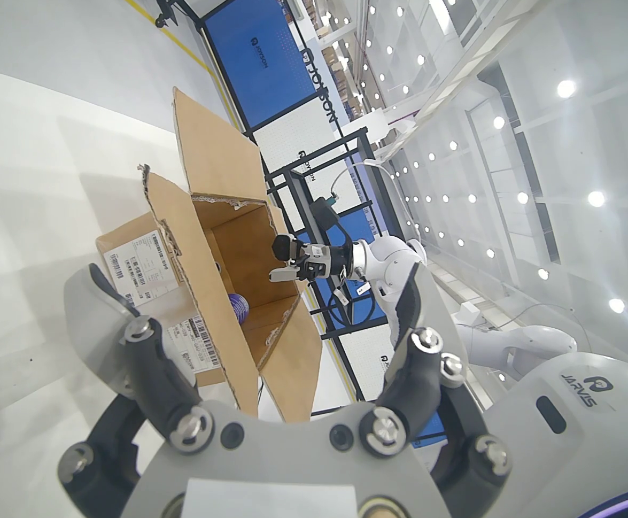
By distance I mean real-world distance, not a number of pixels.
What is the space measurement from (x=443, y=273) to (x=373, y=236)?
3928 millimetres

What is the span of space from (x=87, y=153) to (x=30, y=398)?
330 millimetres

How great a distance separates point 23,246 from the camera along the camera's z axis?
0.739ft

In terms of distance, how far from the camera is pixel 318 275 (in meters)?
0.465

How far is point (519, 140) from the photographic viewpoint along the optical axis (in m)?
4.301

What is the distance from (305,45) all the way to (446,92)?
2.886 m

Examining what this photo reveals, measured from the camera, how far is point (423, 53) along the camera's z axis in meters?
4.490

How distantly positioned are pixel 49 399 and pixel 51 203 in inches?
8.70

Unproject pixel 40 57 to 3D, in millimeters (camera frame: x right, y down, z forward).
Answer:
(-1200, -895, 886)

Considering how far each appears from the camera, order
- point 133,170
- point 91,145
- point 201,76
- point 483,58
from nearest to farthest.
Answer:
point 91,145, point 133,170, point 201,76, point 483,58

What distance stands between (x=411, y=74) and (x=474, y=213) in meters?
3.061

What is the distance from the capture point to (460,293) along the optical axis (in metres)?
5.952

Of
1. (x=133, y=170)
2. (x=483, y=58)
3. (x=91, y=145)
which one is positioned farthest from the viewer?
(x=483, y=58)

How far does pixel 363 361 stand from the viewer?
370.6 centimetres

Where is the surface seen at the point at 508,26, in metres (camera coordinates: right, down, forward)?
(2.693, -3.186, 3.388)

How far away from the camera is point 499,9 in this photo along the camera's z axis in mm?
3086

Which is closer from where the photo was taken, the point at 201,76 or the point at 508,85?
the point at 201,76

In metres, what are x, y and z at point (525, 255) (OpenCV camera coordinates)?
(3.805, -0.068, 4.811)

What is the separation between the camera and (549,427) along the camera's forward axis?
37.4 centimetres

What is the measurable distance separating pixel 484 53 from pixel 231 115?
388.1 cm

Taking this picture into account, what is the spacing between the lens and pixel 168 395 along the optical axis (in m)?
0.064
